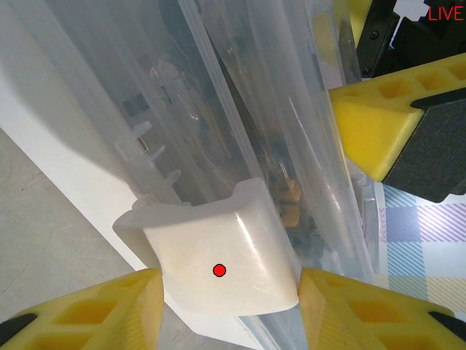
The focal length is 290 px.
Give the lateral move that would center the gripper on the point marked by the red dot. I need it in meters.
0.004 m left
